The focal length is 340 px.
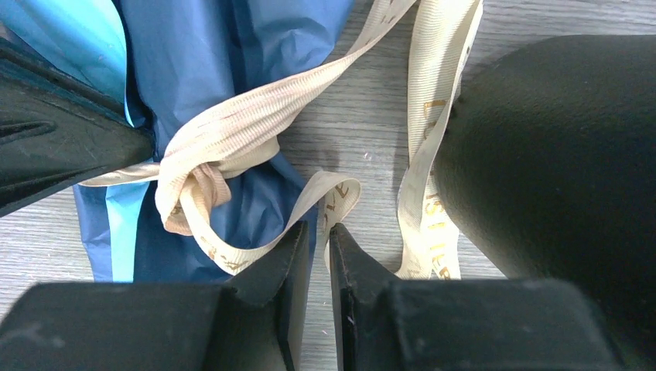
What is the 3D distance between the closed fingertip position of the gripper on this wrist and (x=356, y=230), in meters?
0.03

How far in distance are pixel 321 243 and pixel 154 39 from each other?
0.386ft

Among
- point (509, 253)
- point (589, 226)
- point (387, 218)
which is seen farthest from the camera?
point (387, 218)

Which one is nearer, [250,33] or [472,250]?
[250,33]

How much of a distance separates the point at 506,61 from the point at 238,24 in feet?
0.36

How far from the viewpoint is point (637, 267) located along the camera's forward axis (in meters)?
0.07

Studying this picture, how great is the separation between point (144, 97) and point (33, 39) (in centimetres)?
4.7

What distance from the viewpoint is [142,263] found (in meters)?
0.15

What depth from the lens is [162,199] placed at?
11.3 cm

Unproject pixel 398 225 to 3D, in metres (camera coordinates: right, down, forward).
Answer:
(0.039, 0.019, 0.175)

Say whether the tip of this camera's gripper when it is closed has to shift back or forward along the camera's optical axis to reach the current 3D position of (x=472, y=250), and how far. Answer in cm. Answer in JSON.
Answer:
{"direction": "forward", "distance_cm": 3.1}

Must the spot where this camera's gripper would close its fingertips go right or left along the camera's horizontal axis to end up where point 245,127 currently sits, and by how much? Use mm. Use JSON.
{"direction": "left", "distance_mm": 22}

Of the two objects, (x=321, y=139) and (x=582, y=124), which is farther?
(x=321, y=139)

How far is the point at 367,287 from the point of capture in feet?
0.25

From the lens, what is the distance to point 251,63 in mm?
136

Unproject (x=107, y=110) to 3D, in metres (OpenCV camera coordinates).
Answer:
(-0.080, -0.029, 0.122)

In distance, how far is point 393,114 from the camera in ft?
0.51

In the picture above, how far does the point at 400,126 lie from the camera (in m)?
0.16

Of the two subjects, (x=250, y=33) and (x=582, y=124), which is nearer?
(x=582, y=124)

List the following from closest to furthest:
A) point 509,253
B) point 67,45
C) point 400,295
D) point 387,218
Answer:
point 400,295
point 509,253
point 67,45
point 387,218

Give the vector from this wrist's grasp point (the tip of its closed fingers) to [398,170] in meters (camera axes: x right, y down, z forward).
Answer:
(0.040, -0.027, 0.015)

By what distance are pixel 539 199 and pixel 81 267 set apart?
0.712ft

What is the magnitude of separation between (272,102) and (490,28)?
0.338 feet

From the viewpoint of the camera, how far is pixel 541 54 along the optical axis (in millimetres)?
124

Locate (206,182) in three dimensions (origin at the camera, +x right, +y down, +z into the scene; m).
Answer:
(-0.041, -0.003, 0.118)

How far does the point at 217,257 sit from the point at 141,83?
7.5 cm

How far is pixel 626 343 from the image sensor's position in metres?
0.07
